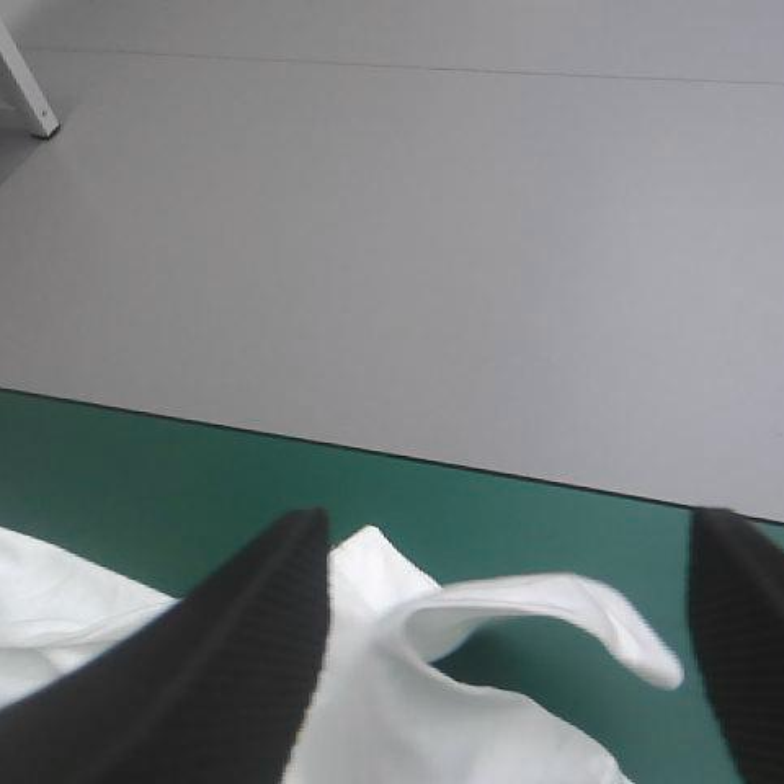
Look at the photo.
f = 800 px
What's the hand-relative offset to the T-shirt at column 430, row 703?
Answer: 2.5 cm left, 15.6 cm down, 13.5 cm forward
